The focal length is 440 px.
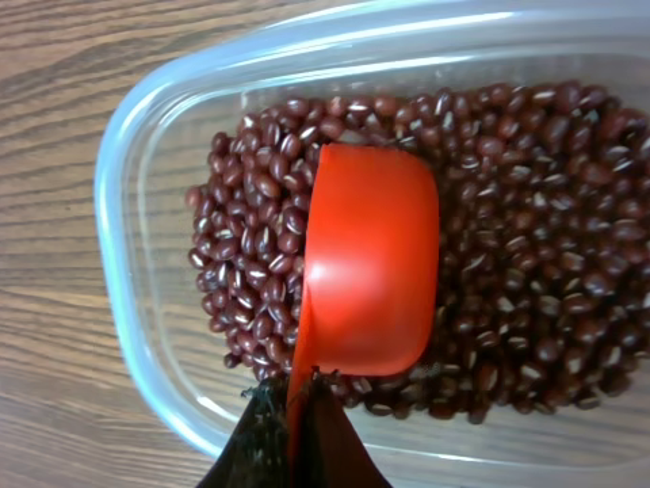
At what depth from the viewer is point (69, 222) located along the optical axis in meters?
0.214

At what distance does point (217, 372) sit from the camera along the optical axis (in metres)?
0.211

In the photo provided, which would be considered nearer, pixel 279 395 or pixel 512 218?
pixel 279 395

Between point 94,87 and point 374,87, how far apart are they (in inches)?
5.01

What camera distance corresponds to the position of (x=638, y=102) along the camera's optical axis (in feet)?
0.465

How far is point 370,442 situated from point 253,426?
0.143 metres

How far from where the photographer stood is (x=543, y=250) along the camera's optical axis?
12.7 centimetres

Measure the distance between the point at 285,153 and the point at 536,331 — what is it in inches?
3.54

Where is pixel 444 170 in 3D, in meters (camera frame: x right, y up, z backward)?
(0.036, 0.022, -0.132)

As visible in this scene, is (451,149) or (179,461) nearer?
(451,149)

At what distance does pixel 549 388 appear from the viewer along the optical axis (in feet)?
0.415

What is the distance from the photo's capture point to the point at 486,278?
13.0 centimetres

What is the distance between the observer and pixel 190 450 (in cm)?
22.8

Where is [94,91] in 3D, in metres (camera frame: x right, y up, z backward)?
(-0.104, 0.069, -0.193)

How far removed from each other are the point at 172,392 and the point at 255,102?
0.483ft

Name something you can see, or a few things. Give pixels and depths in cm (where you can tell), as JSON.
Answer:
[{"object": "red scoop", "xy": [370, 258]}, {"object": "tub", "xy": [146, 149], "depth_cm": 18.8}]

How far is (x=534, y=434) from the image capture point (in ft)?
0.580

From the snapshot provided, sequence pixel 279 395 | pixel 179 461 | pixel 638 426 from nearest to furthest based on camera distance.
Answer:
pixel 279 395
pixel 638 426
pixel 179 461
